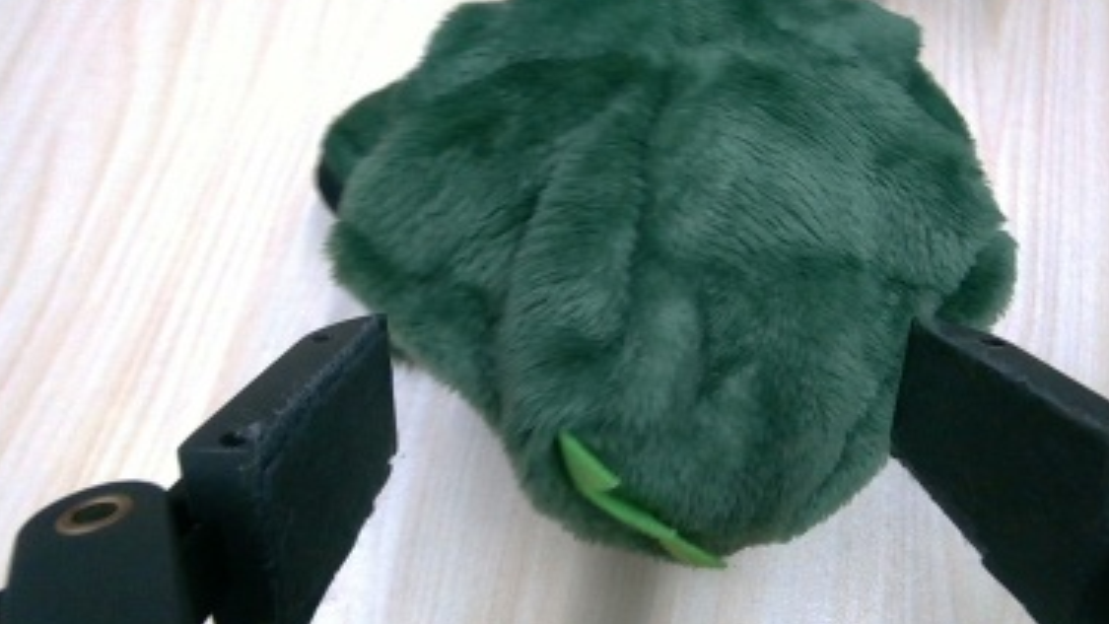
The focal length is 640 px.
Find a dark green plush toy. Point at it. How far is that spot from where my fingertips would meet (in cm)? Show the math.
Where the fingertips would meet: pixel (643, 353), depth ≈ 11.4 cm
Dark green plush toy: pixel (669, 238), depth ≈ 12.1 cm
Forward = object depth - fingertip depth = 12.1 - 11.4 = 0.7 cm
Right of the fingertips ≈ 0.6 cm
Down from the fingertips ≈ -2.1 cm
Straight-line distance = √(forward² + right² + down²) = √(0.7² + 0.6² + (-2.1)²) = 2.3 cm
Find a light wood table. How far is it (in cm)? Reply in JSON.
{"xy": [140, 134], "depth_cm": 21.6}
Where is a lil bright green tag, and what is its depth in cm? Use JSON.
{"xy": [589, 474], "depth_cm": 11.7}
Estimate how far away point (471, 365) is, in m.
0.132
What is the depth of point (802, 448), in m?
0.119
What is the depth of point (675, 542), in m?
0.123
